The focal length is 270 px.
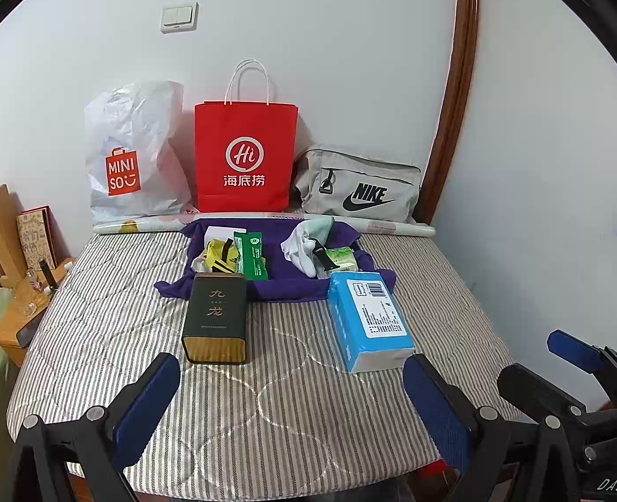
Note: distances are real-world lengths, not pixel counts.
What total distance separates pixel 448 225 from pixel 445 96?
1.426 ft

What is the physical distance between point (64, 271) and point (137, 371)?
2.197ft

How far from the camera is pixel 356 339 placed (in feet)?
1.080

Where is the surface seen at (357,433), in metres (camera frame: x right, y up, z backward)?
(0.065, -0.224, -0.275)

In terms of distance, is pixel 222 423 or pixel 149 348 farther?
pixel 149 348

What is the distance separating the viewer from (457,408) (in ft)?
0.217

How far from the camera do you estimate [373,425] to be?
286 millimetres

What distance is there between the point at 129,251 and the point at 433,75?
961 millimetres

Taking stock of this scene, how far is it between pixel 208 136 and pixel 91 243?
1.215 ft

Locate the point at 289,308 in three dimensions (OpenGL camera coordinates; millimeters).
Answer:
(-31, -93, -434)

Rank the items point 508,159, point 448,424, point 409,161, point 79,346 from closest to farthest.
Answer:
point 448,424
point 79,346
point 508,159
point 409,161

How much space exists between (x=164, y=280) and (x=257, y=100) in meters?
0.501

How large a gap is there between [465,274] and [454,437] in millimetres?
804

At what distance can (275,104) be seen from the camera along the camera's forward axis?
0.534 metres

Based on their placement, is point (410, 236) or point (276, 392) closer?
point (276, 392)

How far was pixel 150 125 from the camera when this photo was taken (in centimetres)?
44.8

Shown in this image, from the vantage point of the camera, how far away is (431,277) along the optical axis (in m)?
0.579

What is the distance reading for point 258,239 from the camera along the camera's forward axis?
50.4 cm

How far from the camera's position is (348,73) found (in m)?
0.615

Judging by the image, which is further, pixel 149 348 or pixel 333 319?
pixel 333 319

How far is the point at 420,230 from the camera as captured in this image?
711mm

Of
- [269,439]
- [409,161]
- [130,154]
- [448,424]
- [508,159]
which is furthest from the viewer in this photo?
[409,161]

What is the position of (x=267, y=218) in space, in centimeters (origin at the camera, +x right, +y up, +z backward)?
(-8.9, 7.3, -58.7)
